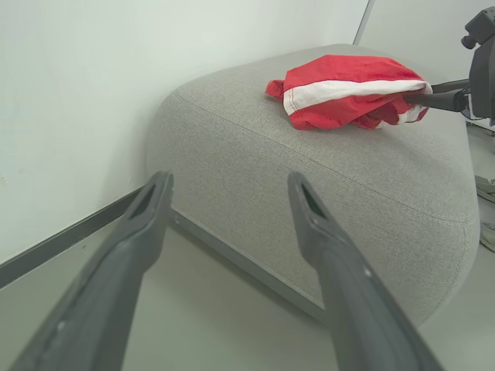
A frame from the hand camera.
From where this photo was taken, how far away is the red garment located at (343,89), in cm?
40.0 cm.

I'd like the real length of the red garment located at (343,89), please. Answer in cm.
23.4 cm.

